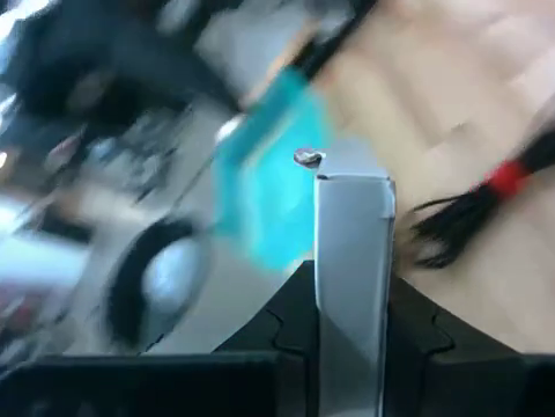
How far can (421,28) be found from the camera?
16.58 inches

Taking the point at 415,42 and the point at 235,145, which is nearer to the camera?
the point at 415,42

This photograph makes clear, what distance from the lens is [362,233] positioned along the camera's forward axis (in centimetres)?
7.1

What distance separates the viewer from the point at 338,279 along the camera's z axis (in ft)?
0.241

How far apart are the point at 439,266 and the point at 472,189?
0.065 m

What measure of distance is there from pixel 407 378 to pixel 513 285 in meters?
0.227

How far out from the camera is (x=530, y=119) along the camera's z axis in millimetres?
276

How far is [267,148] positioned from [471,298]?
1.400ft

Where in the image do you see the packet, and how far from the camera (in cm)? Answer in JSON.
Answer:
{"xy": [355, 250], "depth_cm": 7.2}

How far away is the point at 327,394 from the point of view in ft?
0.259

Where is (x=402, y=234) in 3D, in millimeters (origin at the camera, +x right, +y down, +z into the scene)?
(116, 24, 337)

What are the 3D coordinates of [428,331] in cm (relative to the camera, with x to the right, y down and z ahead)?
(2.6, 2.2, 6.3)

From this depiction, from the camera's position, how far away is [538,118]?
0.271 metres

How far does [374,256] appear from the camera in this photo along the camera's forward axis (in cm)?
7.2

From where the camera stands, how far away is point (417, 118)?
1.231 feet

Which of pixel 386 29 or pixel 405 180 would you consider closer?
pixel 405 180

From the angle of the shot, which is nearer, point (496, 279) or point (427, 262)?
point (496, 279)

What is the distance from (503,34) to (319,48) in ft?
0.973
